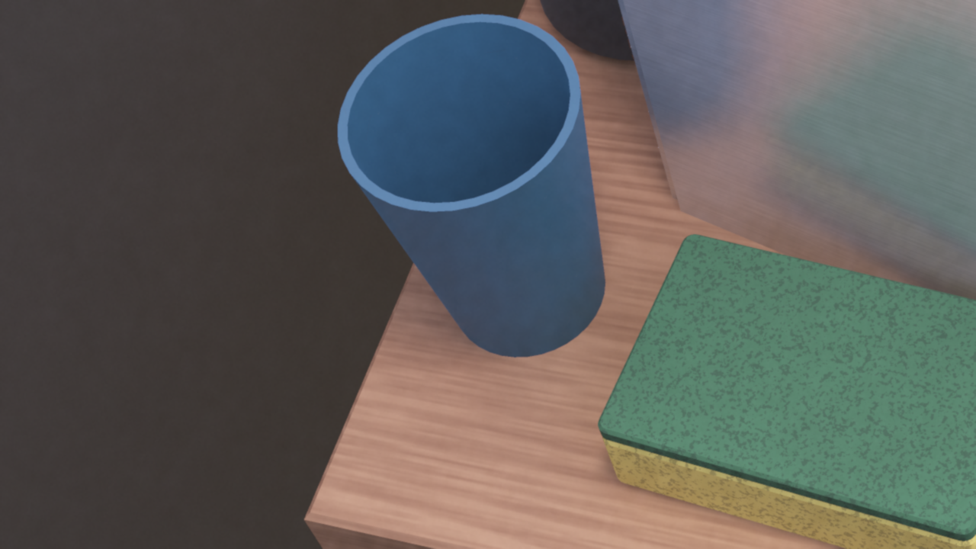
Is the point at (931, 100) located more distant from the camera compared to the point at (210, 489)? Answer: No.
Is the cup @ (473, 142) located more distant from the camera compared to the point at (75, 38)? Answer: No.
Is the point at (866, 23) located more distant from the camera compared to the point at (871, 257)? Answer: No.
